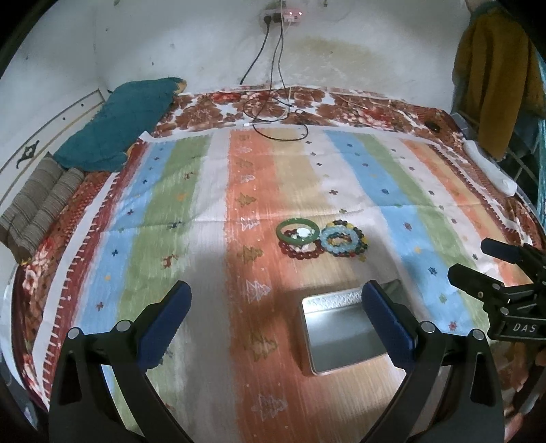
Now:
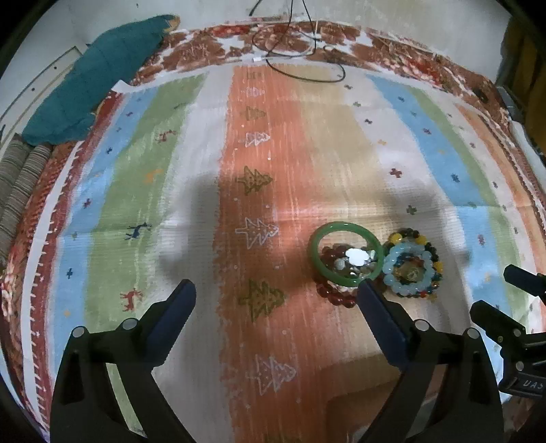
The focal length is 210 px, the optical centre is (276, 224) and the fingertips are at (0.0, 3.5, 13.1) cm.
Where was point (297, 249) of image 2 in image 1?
[270, 232]
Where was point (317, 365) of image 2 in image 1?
[283, 287]
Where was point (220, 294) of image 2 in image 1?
[226, 253]
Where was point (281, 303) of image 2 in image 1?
[261, 255]
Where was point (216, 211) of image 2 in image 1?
[224, 214]
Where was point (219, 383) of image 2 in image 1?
[224, 298]
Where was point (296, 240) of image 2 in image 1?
[269, 227]
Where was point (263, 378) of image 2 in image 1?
[250, 294]
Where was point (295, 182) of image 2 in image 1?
[269, 200]
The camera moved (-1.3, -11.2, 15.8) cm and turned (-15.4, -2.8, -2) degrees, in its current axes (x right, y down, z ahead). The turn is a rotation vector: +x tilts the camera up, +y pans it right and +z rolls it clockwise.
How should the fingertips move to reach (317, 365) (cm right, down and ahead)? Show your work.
Same point in image 1: (283, 287)
Lens distortion: too large to triangulate
Estimated depth ≈ 15.2 cm
Right of the camera ≈ 3.5 cm
Down from the camera ≈ 12.3 cm
From the fingertips = (right, down, depth) - fingertips = (3.5, 12.3, 15.2) - (0.0, 3.5, 13.1) = (3.5, 8.8, 2.1) cm
Between the fingers? no
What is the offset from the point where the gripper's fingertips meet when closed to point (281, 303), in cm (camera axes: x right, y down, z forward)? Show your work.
Same point in image 1: (261, 255)
Lens distortion: small
With the camera's turn undone = (261, 255) rotated by (15.4, 2.8, 2) degrees = (271, 198)
Parallax in y = 198 - 303 = -105 px
Pixels from centre = 198 - 224 = -26 px
Depth = (focal length * move down - pixels from centre * move ahead) / parallax = (210 * (-11.2) - (-26) * 15.8) / (-105) = (-2352 - (-410.8)) / (-105) = -1941.2 / (-105) = 18.5 cm
Right of the camera ≈ 0.5 cm
Down from the camera ≈ 7.3 cm
From the fingertips = (right, down, depth) - fingertips = (0.5, 7.3, 18.5) - (0.0, 3.5, 13.1) = (0.5, 3.8, 5.4) cm
Between the fingers? no
